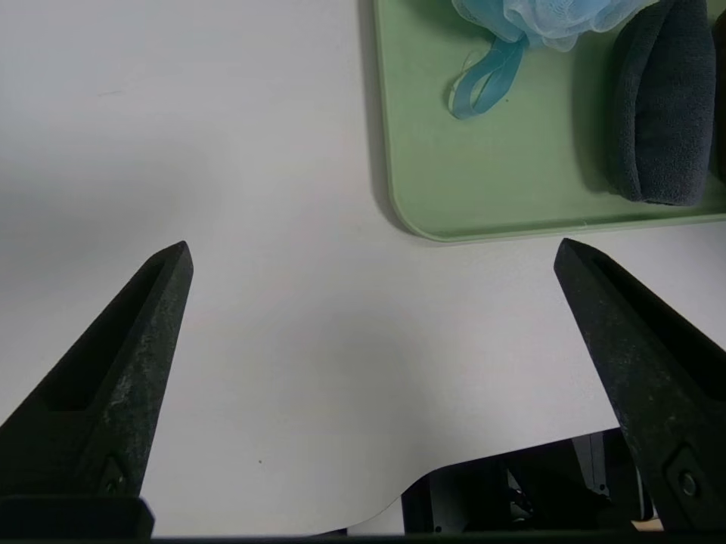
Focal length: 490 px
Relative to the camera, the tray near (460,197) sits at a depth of 0.307 meters.
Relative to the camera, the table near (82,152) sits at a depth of 0.243 meters.
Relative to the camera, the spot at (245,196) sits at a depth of 0.269 meters.
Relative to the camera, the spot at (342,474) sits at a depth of 0.293 meters.
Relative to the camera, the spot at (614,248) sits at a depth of 0.344 meters.
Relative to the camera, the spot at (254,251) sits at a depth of 0.272 meters.
